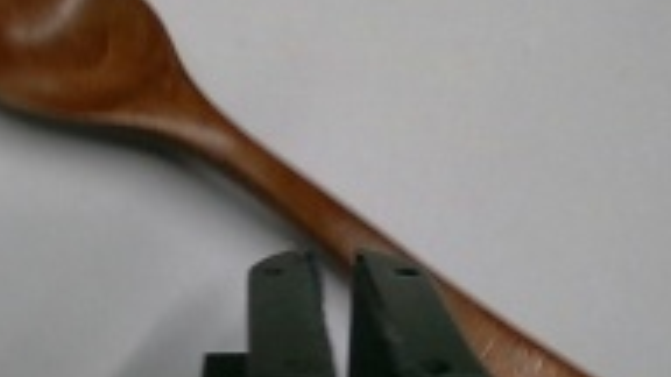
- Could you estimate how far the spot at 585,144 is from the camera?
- 18.3 centimetres
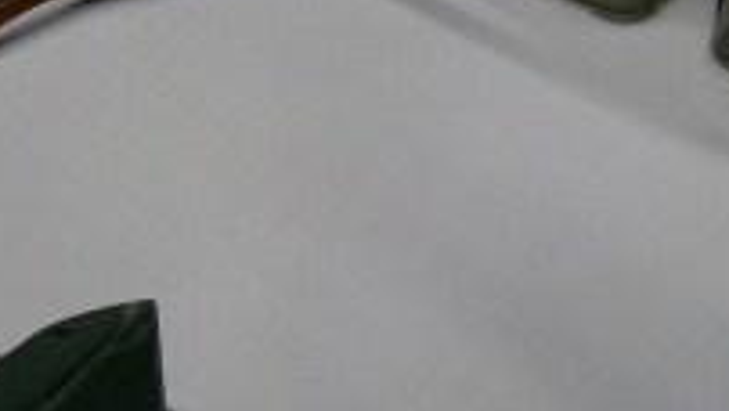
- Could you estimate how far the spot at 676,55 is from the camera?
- 21.3 centimetres
